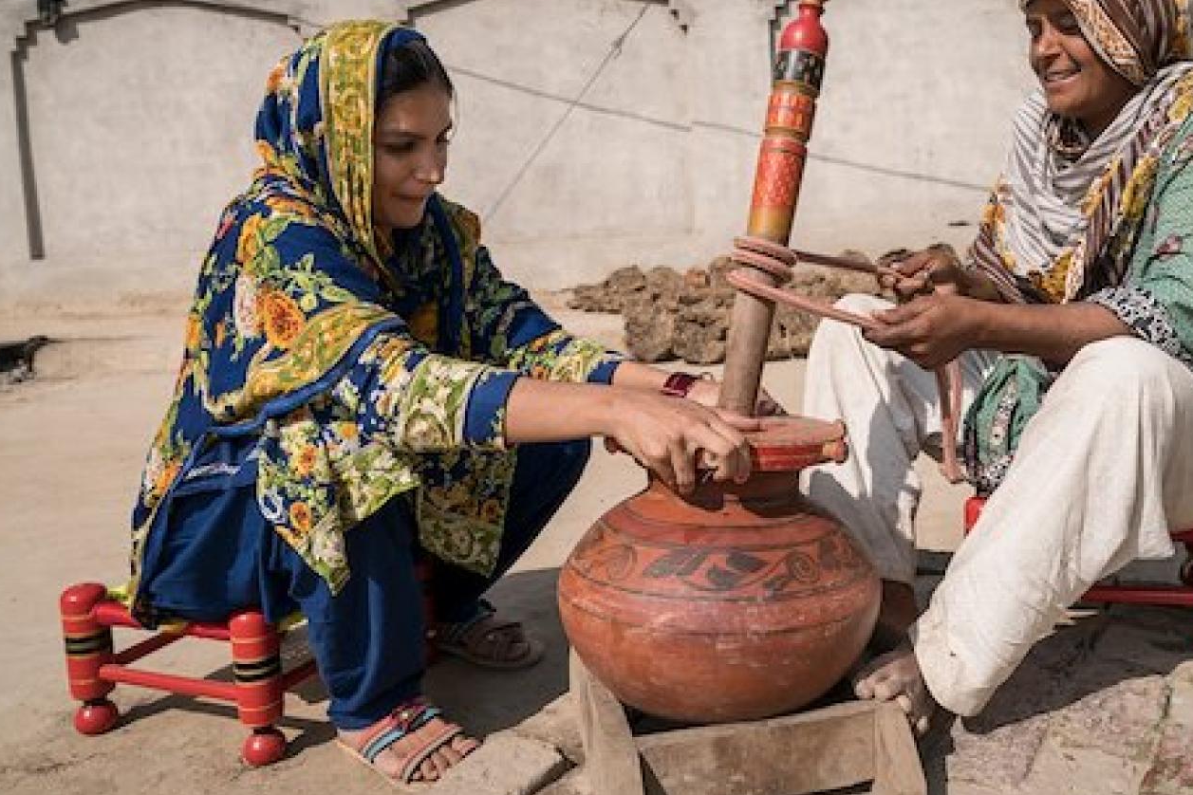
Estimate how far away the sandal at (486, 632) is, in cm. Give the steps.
Endpoints: (439, 625), (539, 661)
Actual span ≈ 30.0 cm
Span in pixels = √((539 - 439)² + (661 - 625)²) = 106 px
Focal length ≈ 1110 px
Depth = focal length · actual span / span in pixels = 1110 · 30.0 / 106 = 314.2 cm
